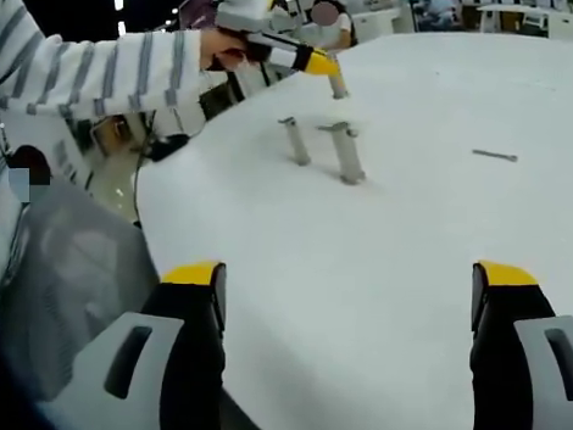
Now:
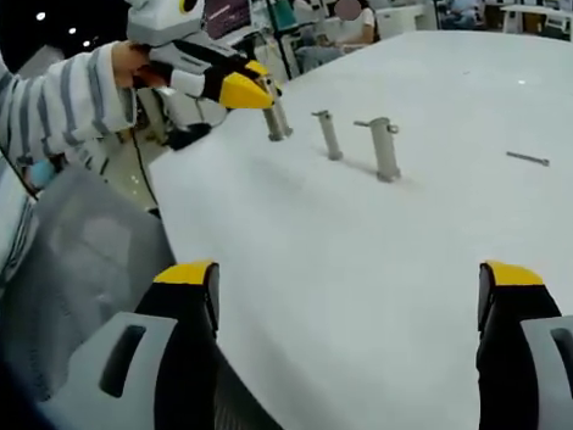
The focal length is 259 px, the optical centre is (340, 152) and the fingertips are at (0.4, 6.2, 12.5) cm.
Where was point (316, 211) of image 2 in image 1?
[283, 216]
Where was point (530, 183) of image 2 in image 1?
[499, 181]
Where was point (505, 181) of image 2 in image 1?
[472, 179]
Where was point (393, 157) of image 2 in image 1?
[356, 160]
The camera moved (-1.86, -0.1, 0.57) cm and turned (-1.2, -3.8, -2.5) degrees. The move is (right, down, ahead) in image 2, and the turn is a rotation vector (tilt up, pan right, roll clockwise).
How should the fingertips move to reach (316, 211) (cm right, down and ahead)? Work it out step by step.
Same point in image 1: (283, 216)
Lens distortion: small
Without the rotation = (283, 216) rotated by (1.2, 3.8, 2.5) degrees = (298, 207)
Disparity in x = 298 - 316 = -18 px
Pixels from centre = 298 - 340 = -42 px
Depth = (focal length * move right - pixels from centre * move ahead) / disparity = (259 * (-1.86) - (-42) * 0.57) / (-18) = (-481.74 - (-23.94)) / (-18) = -457.8 / (-18) = 25.4 cm
Right of the camera ~ -2.4 cm
Down from the camera ~ 6.0 cm
Offset = (right, down, depth) - fingertips = (-2.4, 6.0, 25.4) - (0.4, 6.2, 12.5) = (-2.8, -0.2, 12.9) cm
Between the fingers? no
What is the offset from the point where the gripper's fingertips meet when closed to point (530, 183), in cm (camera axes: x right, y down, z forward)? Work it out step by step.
Same point in image 1: (499, 181)
Lens distortion: too large to triangulate
Estimated depth ~ 20.3 cm
Right of the camera ~ 18.7 cm
Down from the camera ~ 3.1 cm
Offset = (right, down, depth) - fingertips = (18.7, 3.1, 20.3) - (0.4, 6.2, 12.5) = (18.3, -3.1, 7.8) cm
Between the fingers? no
